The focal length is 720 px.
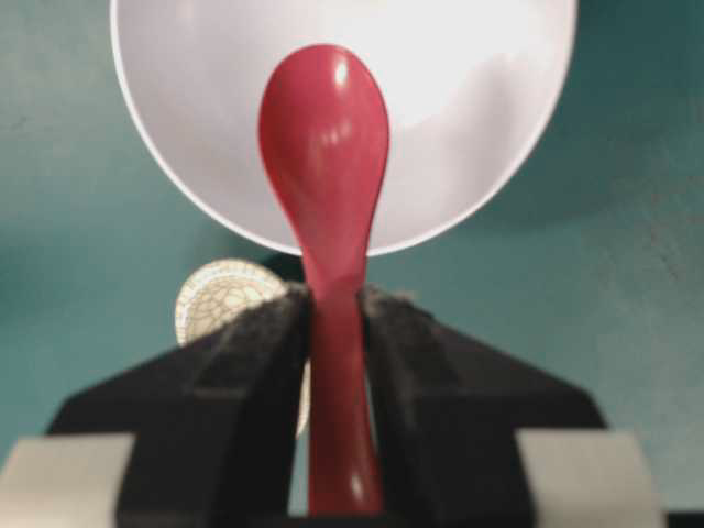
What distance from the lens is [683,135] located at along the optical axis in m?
0.281

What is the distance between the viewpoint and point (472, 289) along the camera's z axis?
12.52 inches

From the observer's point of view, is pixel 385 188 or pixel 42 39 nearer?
pixel 385 188

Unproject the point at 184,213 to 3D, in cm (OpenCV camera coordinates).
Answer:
(-7.8, -2.9, 33.9)

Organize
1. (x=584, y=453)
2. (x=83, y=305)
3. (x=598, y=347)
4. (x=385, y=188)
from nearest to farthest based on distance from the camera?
(x=584, y=453) → (x=385, y=188) → (x=598, y=347) → (x=83, y=305)

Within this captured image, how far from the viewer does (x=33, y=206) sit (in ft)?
1.168

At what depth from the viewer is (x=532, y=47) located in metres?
0.242

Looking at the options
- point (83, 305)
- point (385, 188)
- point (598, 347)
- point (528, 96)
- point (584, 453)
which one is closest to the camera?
point (584, 453)

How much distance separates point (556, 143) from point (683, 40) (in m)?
0.059

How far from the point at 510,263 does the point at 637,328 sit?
0.197ft

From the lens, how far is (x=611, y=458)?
0.077 metres

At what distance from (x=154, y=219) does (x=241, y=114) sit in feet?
0.282

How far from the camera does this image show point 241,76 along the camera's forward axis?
0.944 ft

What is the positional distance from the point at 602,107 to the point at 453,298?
0.101 m

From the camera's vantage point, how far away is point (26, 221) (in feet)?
1.179

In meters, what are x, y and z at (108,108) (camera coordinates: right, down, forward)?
(-0.112, -0.078, 0.332)

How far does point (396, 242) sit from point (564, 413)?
16.9 centimetres

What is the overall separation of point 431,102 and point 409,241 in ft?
0.221

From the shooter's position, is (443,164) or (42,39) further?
(42,39)

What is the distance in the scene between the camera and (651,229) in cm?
29.4

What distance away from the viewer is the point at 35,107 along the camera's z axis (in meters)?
0.341

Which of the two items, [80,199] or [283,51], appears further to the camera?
[80,199]

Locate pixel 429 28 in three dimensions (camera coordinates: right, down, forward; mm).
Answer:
(32, -97, 280)
